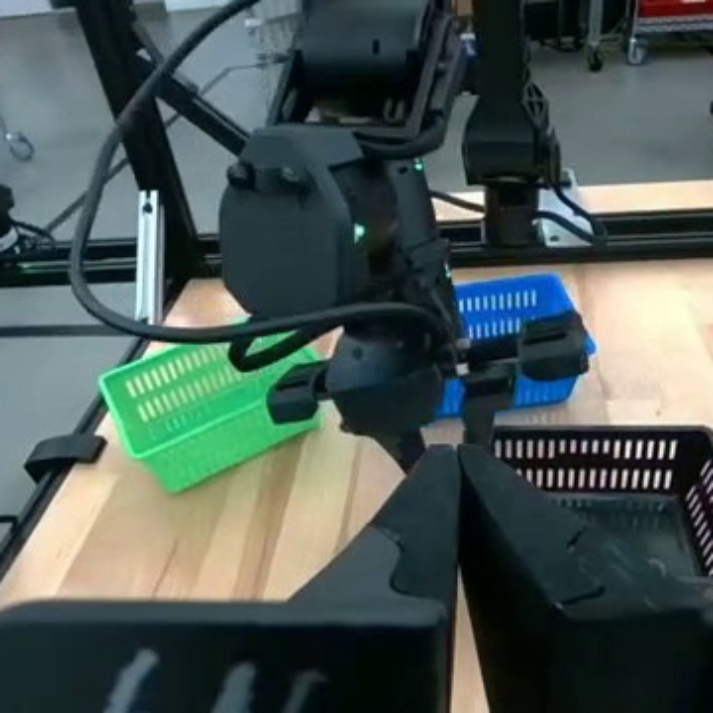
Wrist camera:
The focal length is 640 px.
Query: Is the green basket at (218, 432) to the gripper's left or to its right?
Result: left
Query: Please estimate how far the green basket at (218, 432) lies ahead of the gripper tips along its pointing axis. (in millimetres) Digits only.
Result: 307
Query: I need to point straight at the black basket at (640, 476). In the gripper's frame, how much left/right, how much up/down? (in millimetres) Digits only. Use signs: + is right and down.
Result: (150, 162)
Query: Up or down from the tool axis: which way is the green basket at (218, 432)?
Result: down
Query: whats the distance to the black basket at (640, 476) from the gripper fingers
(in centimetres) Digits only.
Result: 34.8
